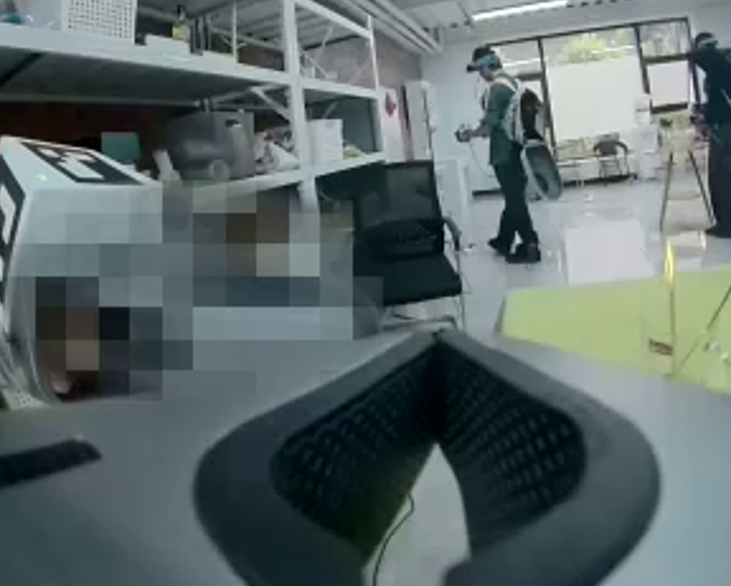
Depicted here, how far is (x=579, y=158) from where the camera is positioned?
12.085ft

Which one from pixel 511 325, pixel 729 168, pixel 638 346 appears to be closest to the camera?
pixel 638 346

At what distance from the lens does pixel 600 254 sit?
249.9 centimetres

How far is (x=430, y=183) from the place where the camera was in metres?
1.845

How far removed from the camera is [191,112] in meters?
1.614

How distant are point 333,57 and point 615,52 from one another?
129.16 inches

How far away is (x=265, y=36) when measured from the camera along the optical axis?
1900 millimetres

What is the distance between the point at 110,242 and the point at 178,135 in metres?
1.111

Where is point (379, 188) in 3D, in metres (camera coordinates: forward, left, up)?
(1.922, -0.063, 0.519)

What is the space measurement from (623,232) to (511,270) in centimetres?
108.7

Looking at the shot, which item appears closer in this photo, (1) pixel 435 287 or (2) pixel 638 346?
(2) pixel 638 346

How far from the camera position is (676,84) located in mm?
2915

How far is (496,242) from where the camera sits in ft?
9.507

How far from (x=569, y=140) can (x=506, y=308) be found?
399.0 cm

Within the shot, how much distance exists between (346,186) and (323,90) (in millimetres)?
509

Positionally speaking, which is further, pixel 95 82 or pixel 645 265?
pixel 645 265

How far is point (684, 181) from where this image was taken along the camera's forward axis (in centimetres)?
266.0

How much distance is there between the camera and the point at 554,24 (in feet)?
10.344

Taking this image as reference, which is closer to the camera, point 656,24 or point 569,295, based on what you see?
point 569,295

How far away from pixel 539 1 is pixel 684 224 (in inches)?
107.00

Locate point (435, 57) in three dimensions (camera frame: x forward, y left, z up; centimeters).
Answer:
(378.9, -75.7, 267.7)

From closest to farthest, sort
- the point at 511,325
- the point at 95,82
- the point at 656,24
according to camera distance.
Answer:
the point at 511,325, the point at 95,82, the point at 656,24

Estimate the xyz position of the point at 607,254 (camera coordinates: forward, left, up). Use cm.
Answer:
(244.8, -170.7, 17.0)
